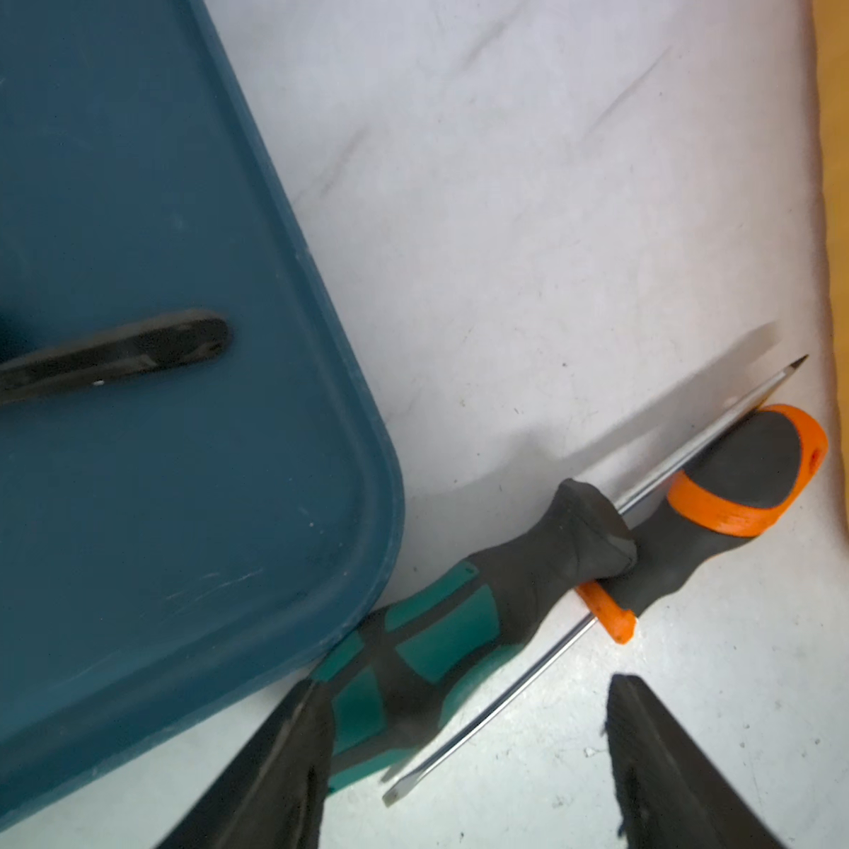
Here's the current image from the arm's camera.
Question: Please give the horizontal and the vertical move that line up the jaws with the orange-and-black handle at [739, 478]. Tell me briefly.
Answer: About 0.073 m right and 0.021 m up.

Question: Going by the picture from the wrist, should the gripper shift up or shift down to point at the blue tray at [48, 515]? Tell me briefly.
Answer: Head up to aim at the blue tray at [48, 515].

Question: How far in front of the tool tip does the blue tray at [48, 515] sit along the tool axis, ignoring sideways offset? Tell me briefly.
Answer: Close to 0.024 m.

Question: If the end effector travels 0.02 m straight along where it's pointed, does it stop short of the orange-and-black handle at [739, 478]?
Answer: yep

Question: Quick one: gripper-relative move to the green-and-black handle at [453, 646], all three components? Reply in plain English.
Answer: 0.001 m left, 0.000 m up and 0.011 m forward in the gripper frame.

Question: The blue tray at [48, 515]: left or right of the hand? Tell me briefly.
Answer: Left!

